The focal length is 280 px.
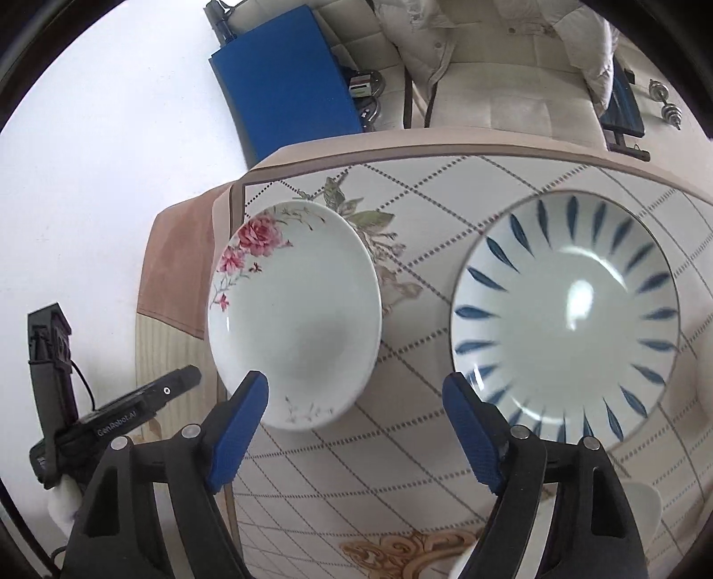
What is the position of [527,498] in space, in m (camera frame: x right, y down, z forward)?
(0.042, 0.047, 0.044)

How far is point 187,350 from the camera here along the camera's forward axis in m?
0.357

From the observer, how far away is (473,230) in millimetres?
186

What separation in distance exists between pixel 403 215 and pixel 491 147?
99 mm

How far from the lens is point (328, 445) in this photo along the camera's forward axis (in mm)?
232

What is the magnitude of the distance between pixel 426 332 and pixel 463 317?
39mm

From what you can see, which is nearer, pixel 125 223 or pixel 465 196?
pixel 465 196

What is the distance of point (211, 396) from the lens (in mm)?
322

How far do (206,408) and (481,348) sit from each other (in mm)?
355

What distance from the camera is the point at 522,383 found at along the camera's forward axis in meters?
0.160

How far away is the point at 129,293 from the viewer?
0.453m

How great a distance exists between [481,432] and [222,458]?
80mm

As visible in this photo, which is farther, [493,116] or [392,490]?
[493,116]

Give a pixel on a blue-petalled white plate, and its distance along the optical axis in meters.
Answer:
(566,321), 0.149 meters

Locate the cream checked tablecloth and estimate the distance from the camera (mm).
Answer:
[401, 446], 200 mm

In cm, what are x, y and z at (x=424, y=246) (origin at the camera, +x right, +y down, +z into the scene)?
(5.3, -4.3, 20.3)

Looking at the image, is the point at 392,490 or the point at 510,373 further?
the point at 392,490

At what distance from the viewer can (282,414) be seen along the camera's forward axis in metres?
0.237

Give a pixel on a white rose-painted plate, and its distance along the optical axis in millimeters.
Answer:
[294, 321], 256 millimeters

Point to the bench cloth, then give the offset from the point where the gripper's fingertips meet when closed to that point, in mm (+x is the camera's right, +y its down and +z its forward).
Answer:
(401, 468), offset (38, 102, 69)

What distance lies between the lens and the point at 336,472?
8.94 inches
